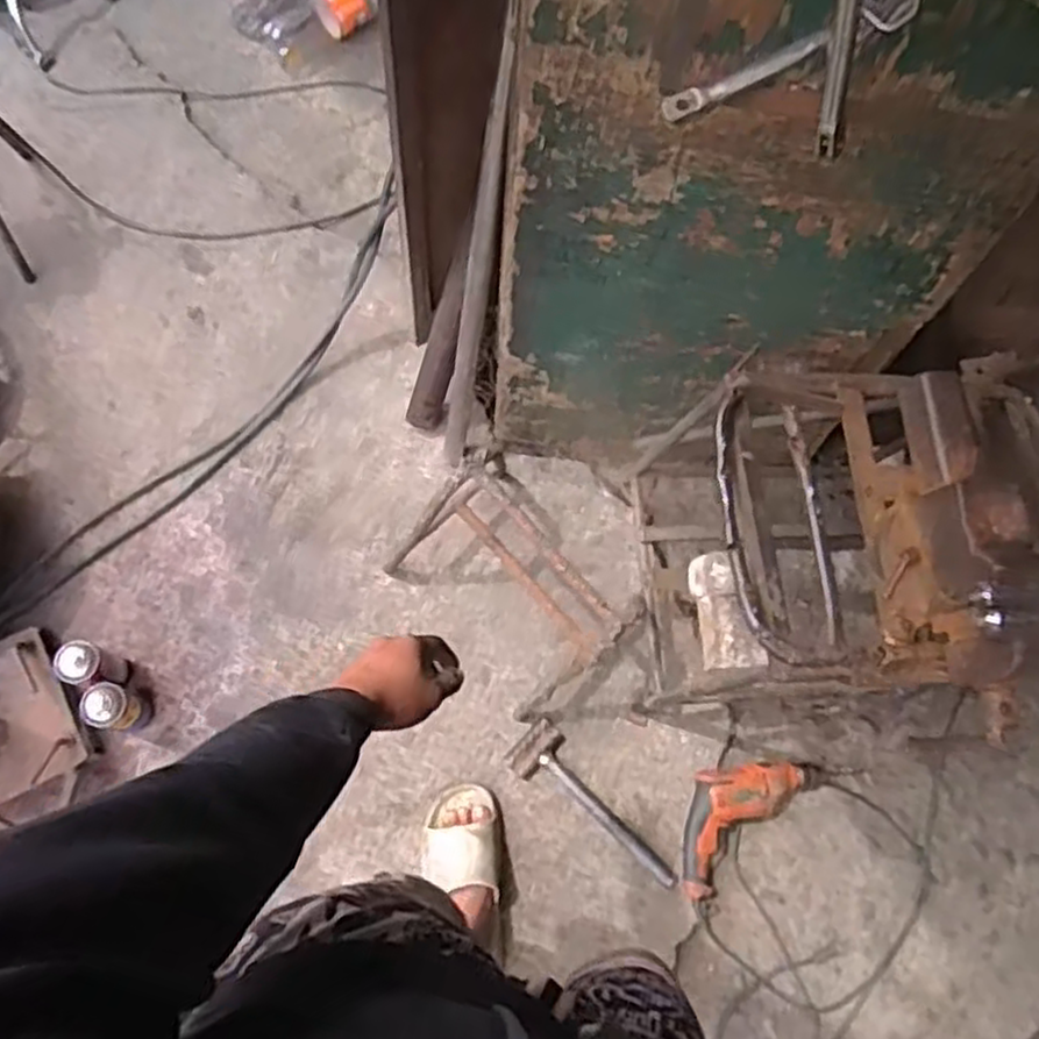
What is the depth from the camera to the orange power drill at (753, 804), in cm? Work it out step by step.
Opposite edges: (821, 767), (688, 900)
True size parallel to the image plane ≈ 31.6 cm
Size in the image = √((821 - 688)² + (900 - 767)²) = 188 px
Focal length ≈ 870 px
Depth = focal length · true size / size in the image = 870 · 31.6 / 188 = 146.2 cm
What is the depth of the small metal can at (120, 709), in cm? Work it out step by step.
Opposite edges: (79, 700), (152, 716)
True size parallel to the image plane ≈ 11.8 cm
Size in the image = √((152 - 79)² + (716 - 700)²) = 75 px
Depth = focal length · true size / size in the image = 870 · 11.8 / 75 = 136.9 cm
